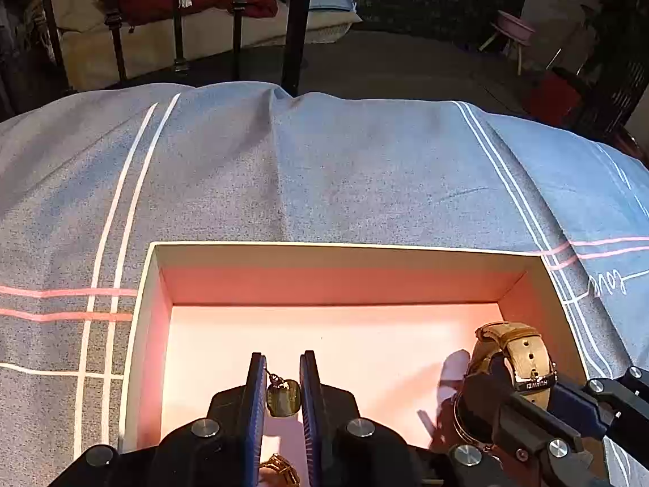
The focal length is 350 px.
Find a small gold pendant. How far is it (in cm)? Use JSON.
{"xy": [284, 397], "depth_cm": 11.8}
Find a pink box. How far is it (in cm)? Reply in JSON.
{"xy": [521, 282], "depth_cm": 16.6}
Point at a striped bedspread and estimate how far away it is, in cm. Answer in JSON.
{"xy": [2, 242], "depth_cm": 15.5}
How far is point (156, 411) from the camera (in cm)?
12.9
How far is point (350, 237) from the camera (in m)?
0.204
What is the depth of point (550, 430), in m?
0.079
